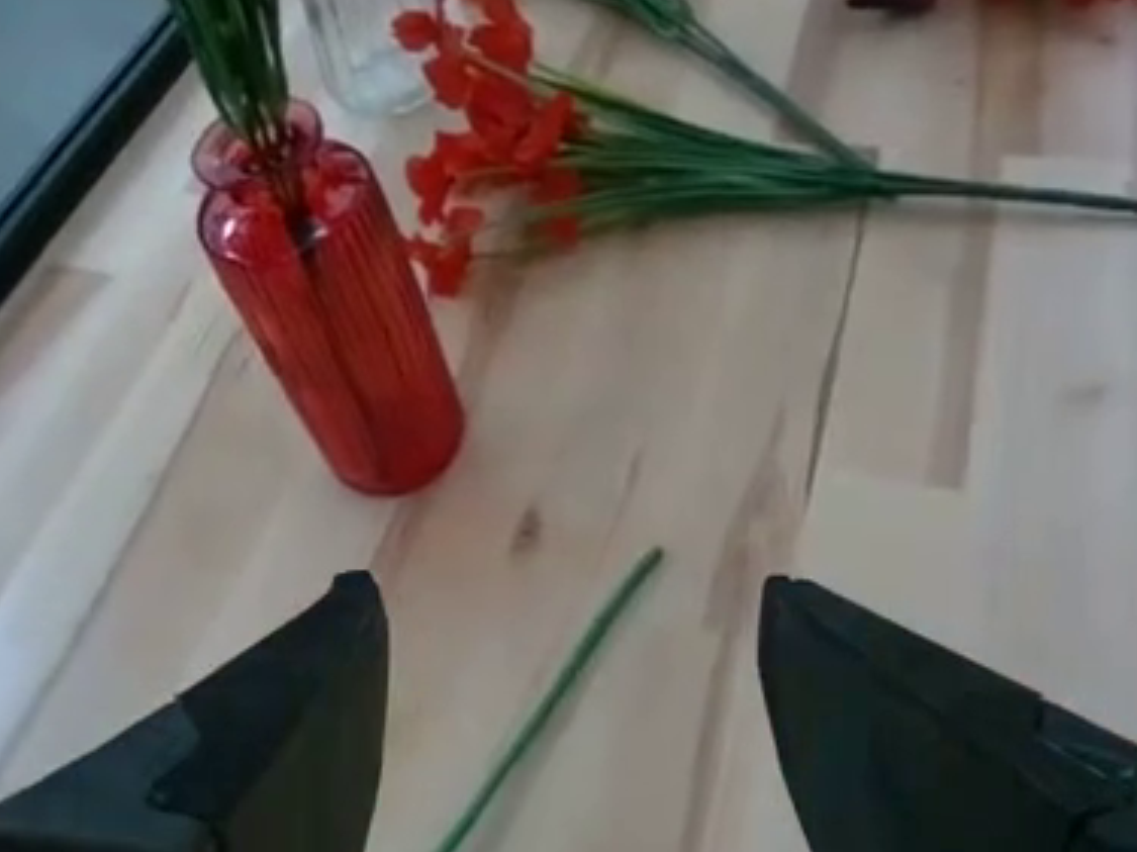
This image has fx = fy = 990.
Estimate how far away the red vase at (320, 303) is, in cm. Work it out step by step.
Real size: about 4.9 cm
Endpoints: (253, 337), (405, 261)
Size in the image = sqrt((405 - 253)^2 + (337 - 261)^2) = 170 px
Distance from the camera = focal length * real size / size in the image = 990 * 4.9 / 170 = 28.5 cm
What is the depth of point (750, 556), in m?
0.300
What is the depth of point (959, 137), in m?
0.380
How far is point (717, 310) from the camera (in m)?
0.357
